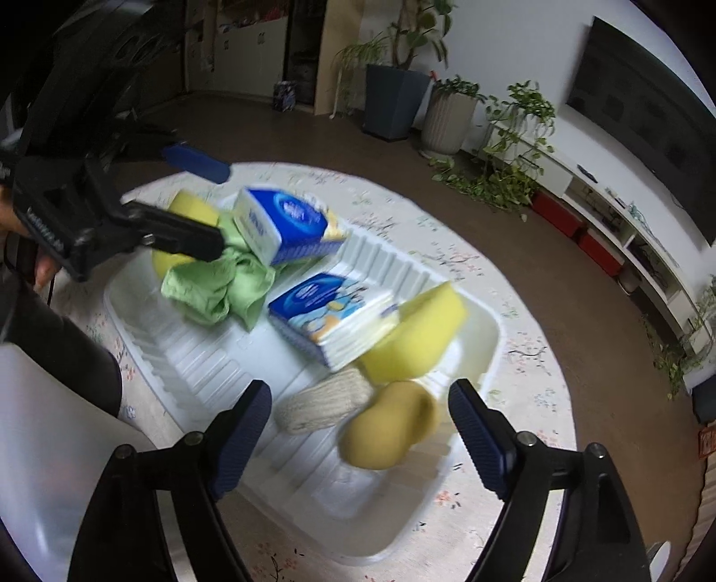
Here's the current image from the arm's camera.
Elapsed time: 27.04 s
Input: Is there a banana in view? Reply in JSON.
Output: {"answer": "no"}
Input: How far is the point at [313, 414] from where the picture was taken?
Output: 145 mm
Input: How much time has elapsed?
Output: 27.04 s
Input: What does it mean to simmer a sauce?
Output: cook it gently just below boiling
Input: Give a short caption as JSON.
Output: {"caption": "A gripper over a tray of household items in a room with potted plants"}
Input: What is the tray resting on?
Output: a table with a floral cover
